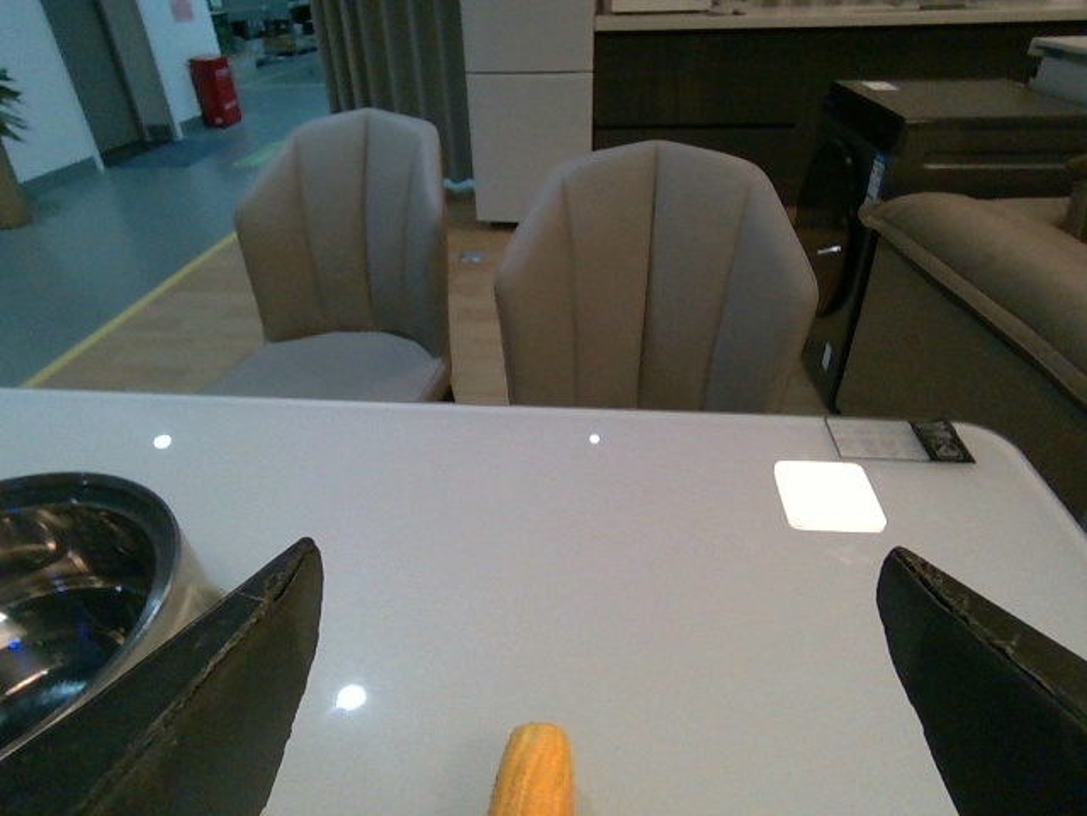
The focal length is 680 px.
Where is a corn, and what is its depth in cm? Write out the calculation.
Pixel: (535, 776)
Opposite edges: (498, 769), (573, 769)
Size in pixels = 573 - 498 = 75 px
True size: about 4.2 cm
Distance from the camera = focal length * true size / size in pixels = 680 * 4.2 / 75 = 38.1 cm
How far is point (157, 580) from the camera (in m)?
0.380
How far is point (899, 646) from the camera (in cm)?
9.5
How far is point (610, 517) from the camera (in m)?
0.639
